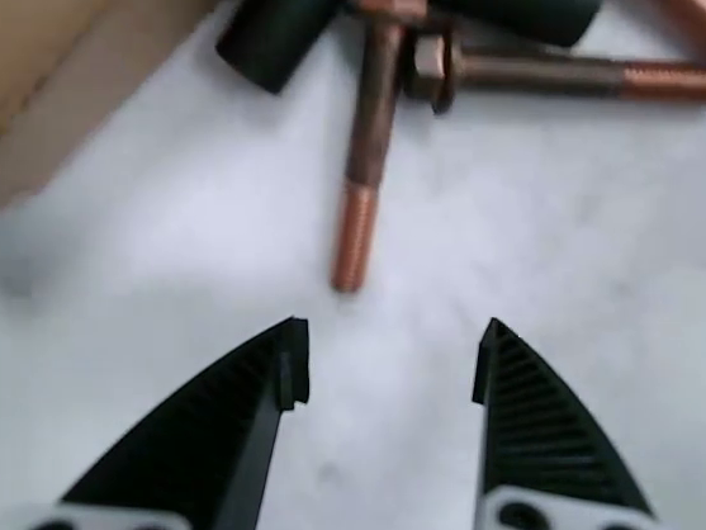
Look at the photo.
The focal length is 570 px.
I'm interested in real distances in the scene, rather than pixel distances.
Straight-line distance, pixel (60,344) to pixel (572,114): 153 mm.
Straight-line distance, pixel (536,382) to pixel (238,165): 89 mm.
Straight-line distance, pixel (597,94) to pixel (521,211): 33 mm.
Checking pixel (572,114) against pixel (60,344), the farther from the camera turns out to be pixel (60,344).
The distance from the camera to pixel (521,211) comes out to 150 mm.
